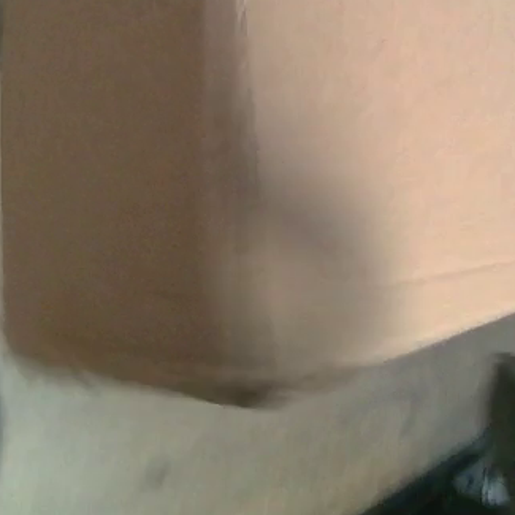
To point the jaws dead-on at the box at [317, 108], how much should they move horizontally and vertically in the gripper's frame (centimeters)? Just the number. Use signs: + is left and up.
(-1.4, 3.3)
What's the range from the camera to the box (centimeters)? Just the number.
11.6
